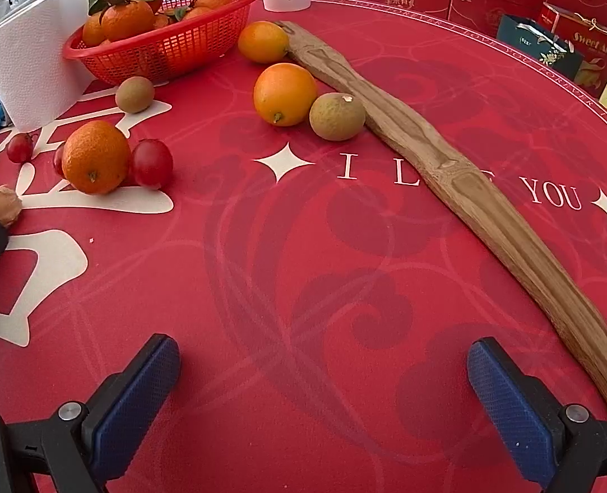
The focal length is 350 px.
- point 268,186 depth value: 15.7 cm
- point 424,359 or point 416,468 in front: point 416,468
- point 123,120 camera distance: 20.0 cm
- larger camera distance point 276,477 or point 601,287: point 601,287
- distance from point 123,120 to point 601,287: 29.4 cm
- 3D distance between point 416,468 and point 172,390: 8.5 cm
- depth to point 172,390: 10.7 cm
